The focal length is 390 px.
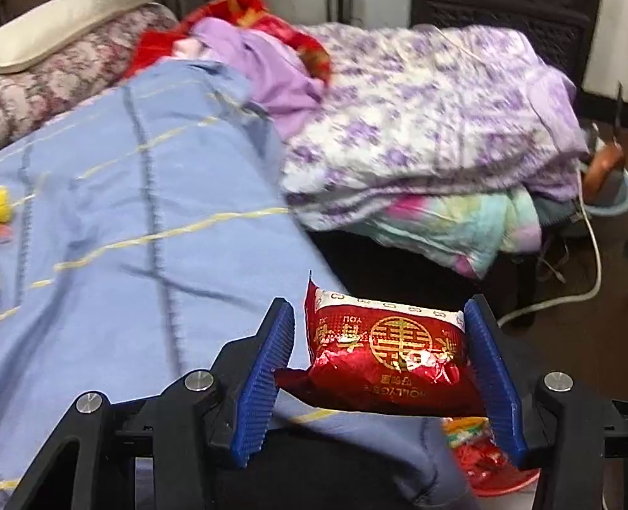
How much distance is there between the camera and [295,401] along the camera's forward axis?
0.671 feet

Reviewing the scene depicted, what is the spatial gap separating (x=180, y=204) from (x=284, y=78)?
1.470 feet

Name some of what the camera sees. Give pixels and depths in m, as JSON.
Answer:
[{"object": "red snack packet", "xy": [389, 357], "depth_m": 0.096}, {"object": "blue bedspread", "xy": [126, 221], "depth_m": 0.289}]

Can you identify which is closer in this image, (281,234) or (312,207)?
(281,234)

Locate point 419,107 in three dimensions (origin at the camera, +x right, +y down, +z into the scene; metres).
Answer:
(0.175, -0.249, 0.609)

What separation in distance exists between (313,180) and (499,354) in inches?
20.54

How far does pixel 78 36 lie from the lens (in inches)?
36.48

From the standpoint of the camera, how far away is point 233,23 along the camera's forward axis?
0.923 meters

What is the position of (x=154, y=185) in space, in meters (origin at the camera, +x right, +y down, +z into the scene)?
(-0.140, -0.055, 0.315)

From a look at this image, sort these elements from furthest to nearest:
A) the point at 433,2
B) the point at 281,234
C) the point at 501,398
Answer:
1. the point at 433,2
2. the point at 281,234
3. the point at 501,398

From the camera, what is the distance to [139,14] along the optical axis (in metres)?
1.102

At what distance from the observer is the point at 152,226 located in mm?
283

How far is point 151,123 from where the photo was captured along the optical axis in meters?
0.396

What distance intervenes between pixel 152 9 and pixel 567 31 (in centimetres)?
144.0

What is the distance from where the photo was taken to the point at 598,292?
743 mm

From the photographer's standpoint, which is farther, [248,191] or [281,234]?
[248,191]

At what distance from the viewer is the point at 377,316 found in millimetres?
104

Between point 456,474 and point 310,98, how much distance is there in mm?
596
